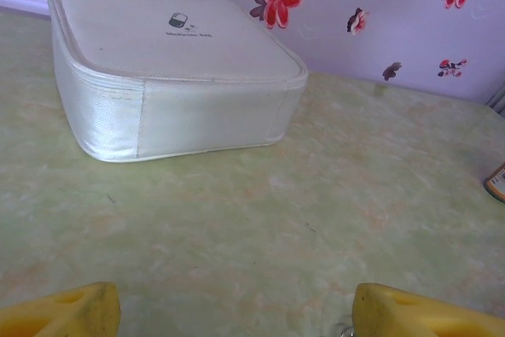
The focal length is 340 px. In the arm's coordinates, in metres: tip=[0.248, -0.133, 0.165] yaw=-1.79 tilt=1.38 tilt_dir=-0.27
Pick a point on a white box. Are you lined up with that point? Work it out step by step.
White box: pixel (166, 72)
Spot straight below the gripper: below the image
Offset right in the image ≈ -0.050 m
Offset up in the image ≈ 0.228 m
Image right, in the arm's axes = (cos(yaw), sin(yaw)) = (cos(-1.79), sin(-1.79)) = (-0.217, -0.976)
Image up, in the arm's axes = (-sin(yaw), cos(yaw)) = (0.976, -0.217)
Move = offset right × image right + offset up × image up = -0.050 × (-0.217, -0.976) + 0.228 × (0.976, -0.217) = (0.233, -0.001) m
New position = tip + move = (0.248, -0.133) + (0.233, -0.001) = (0.481, -0.134) m
Distance to move = √(0.233² + (-0.001)²) = 0.233 m
Lined up (within 0.02 m)? 0.233 ≥ 0.02, so no
